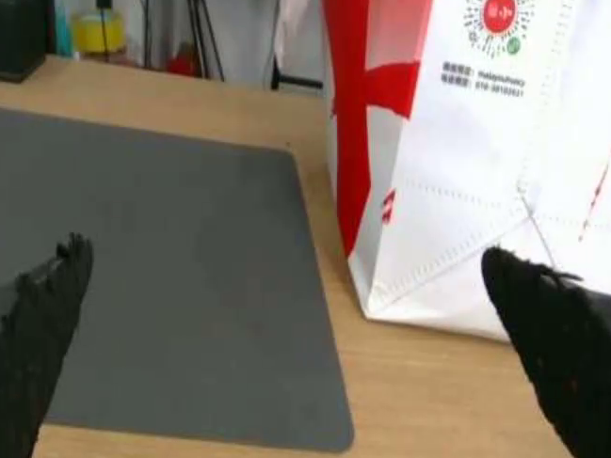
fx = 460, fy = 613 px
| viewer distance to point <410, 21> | 34.7 cm. |
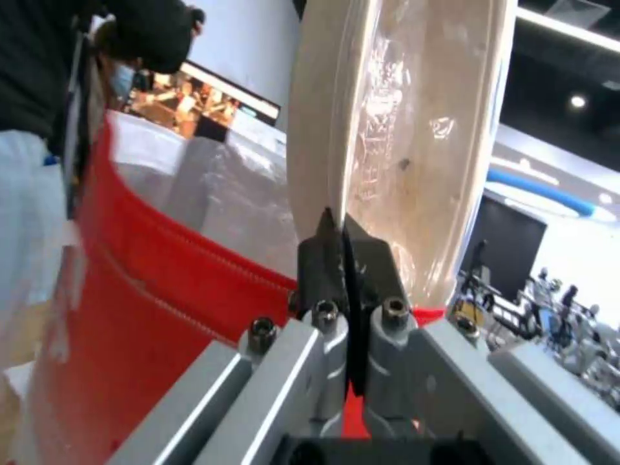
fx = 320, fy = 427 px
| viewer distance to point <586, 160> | 455.3 cm. |
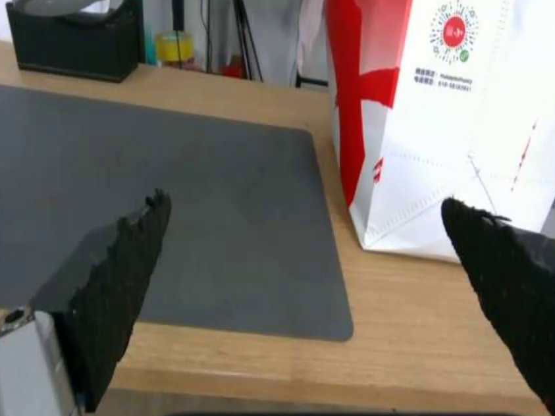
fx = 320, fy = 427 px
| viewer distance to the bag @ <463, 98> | 32.7 cm. |
